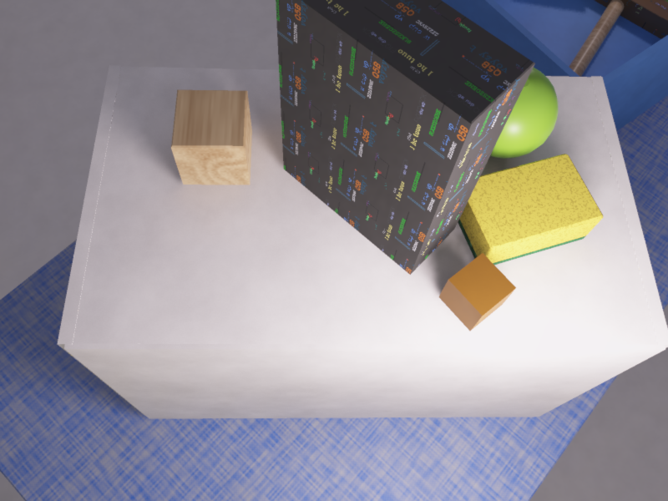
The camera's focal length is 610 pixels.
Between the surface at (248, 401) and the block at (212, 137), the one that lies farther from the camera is the surface at (248, 401).
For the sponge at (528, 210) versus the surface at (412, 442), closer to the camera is the sponge at (528, 210).
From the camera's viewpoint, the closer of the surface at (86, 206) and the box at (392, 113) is the box at (392, 113).
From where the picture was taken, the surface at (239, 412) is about 0.701 m away.
